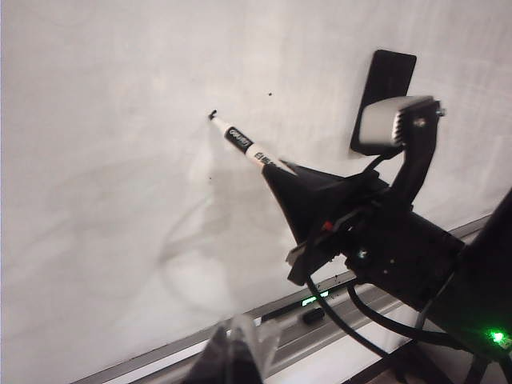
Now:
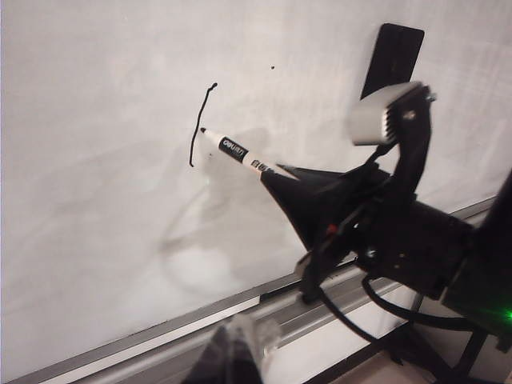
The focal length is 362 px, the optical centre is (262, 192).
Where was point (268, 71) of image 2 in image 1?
[266, 97]
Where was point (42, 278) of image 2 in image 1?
[43, 303]
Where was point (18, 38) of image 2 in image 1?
[22, 72]
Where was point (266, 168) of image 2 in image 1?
moved
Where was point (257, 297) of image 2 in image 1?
[258, 318]
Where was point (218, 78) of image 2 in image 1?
[216, 105]
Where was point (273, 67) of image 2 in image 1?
[270, 94]
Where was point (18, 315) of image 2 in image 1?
[18, 341]
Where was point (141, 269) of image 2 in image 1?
[141, 292]
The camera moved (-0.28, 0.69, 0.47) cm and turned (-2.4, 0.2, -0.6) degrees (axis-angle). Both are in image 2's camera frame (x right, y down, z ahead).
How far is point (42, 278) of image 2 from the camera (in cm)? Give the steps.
Match in image 1: (43, 303)
Lens distortion: small
With the camera's turn undone = (43, 303) rotated by (2.4, -0.2, 0.6) degrees = (43, 285)
Shift in y = 285 − 278 = 7 px, too small to triangulate
Estimated depth ≈ 32.0 cm
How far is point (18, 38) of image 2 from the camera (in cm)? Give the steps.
Match in image 1: (22, 72)
Lens distortion: small
With the camera's turn undone = (22, 72) rotated by (2.4, -0.2, 0.6) degrees = (18, 52)
Shift in y = 52 − 38 = 14 px
Pixels from centre = 52 − 192 = -140 px
Depth = (focal length × move down − pixels from centre × move ahead) ÷ shift = (362 × 0.69 − (-140) × 0.47) ÷ 14 = (249.78 − (-65.8)) ÷ 14 = 315.58 ÷ 14 = 22.5 cm
